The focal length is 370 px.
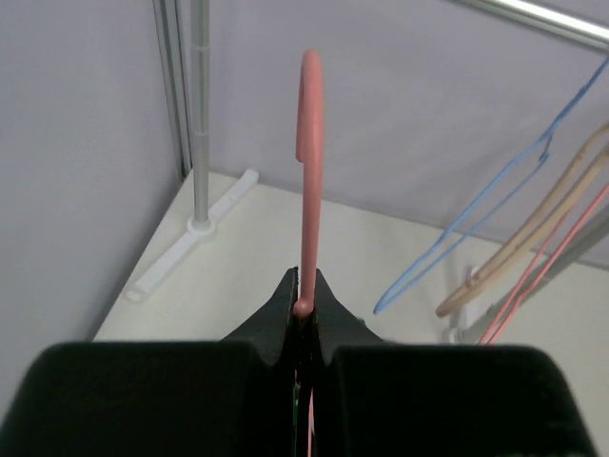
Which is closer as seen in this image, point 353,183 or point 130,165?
point 130,165

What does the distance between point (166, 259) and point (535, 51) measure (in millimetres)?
676

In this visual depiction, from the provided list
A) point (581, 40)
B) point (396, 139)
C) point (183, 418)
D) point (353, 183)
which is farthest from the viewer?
point (353, 183)

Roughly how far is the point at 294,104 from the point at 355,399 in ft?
2.275

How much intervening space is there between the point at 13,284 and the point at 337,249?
0.523 m

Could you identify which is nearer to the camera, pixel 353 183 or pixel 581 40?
pixel 581 40

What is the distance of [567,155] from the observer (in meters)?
0.668

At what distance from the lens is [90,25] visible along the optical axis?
40.8cm

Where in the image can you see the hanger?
[308, 171]

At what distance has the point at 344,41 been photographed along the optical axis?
578 mm

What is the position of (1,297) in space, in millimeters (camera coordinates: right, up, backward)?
(-311, -67, -373)

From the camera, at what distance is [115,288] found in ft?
2.071

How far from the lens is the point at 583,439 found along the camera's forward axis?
0.097ft

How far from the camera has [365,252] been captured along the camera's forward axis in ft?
2.505

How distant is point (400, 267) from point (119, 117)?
56.2 centimetres

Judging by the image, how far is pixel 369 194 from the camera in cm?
81.9

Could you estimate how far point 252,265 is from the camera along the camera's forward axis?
69.8 centimetres

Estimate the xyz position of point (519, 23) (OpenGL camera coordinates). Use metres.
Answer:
(0.165, 0.162, -0.287)
